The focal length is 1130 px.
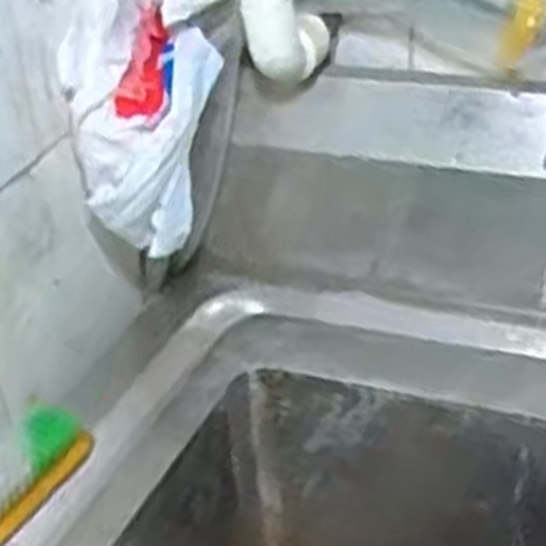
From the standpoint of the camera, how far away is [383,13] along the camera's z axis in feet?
2.082

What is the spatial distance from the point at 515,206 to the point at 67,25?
0.254 meters

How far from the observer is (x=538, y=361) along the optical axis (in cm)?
62.9

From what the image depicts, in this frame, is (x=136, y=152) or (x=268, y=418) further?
(x=268, y=418)

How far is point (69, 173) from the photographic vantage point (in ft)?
2.024

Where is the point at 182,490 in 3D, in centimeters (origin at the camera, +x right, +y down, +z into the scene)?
(-4.9, 11.7, 60.2)

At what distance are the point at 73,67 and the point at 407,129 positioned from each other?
0.616 ft

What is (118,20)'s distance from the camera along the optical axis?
1.953 feet

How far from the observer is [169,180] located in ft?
1.997

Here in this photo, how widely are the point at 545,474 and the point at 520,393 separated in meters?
0.045

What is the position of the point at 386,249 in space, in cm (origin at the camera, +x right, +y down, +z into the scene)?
(6.7, -1.4, 67.0)

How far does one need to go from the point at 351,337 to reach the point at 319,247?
0.071 meters

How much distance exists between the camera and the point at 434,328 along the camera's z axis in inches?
25.92

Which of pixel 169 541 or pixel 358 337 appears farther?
pixel 358 337

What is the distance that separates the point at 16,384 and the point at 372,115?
0.821ft

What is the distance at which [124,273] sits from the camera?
0.673 metres

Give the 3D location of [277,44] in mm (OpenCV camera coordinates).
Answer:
(2, -121, 608)

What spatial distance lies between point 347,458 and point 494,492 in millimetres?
87

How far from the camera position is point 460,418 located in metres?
0.605

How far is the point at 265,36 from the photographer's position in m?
0.604
